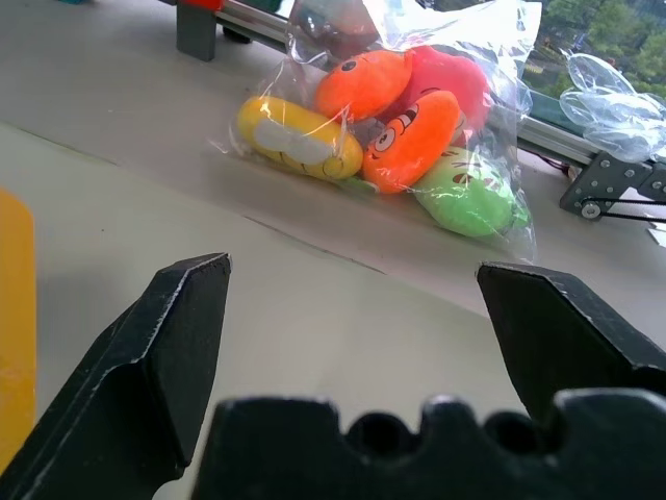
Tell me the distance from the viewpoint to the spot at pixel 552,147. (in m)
About 0.341 m from the camera.
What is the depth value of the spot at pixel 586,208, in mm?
Depth: 363 mm.
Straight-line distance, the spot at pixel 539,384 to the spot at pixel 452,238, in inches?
Around 9.3 in, point to point.
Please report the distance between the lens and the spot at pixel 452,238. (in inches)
12.0 in, roughly.
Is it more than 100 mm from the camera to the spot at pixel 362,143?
yes
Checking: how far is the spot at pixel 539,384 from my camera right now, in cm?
Maybe 7.6 cm.
